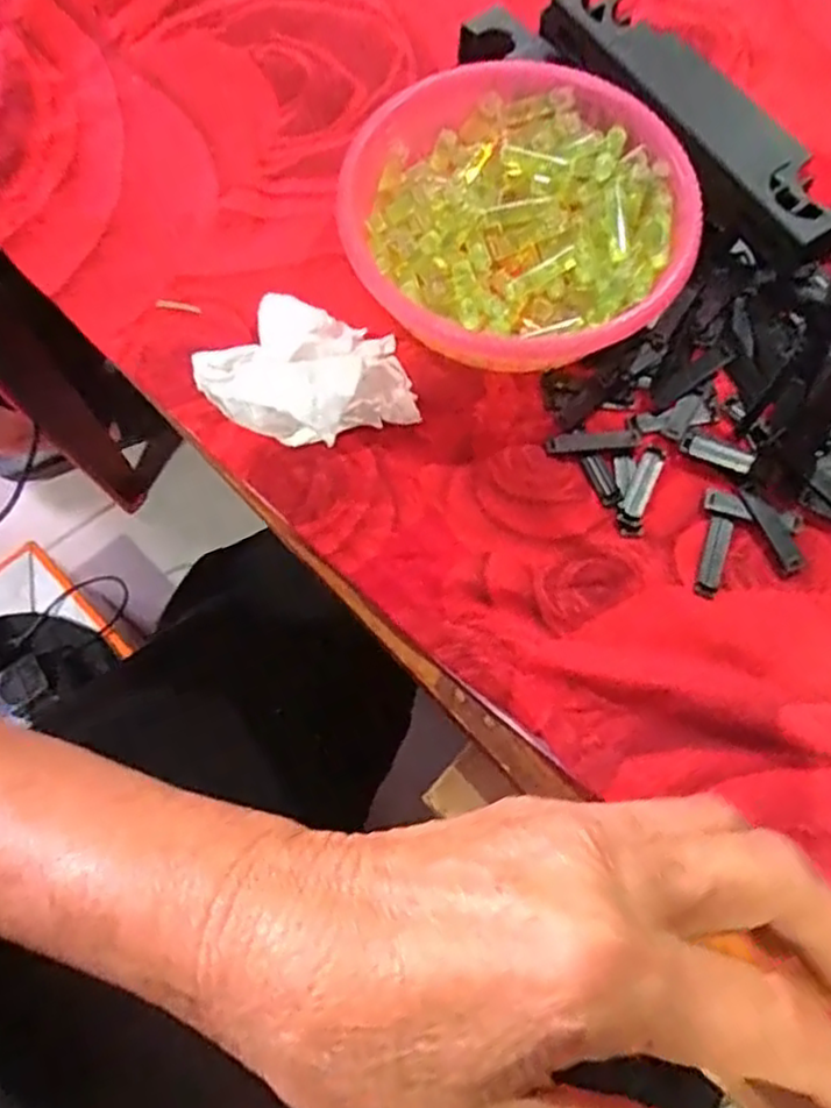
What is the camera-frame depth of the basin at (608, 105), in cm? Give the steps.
Edges: (335, 216), (702, 216)
True size across the view ≈ 18.7 cm
Size in the image = 702 − 335 = 367 px
Focal length ≈ 800 px
Depth = focal length × true size / size in the image = 800 × 18.7 / 367 = 40.8 cm
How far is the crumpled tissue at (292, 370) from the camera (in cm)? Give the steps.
Edges: (222, 350), (414, 425)
True size across the view ≈ 9.5 cm
Size in the image = √((414 − 222)² + (425 − 350)²) = 206 px
Depth = focal length × true size / size in the image = 800 × 9.5 / 206 = 36.9 cm
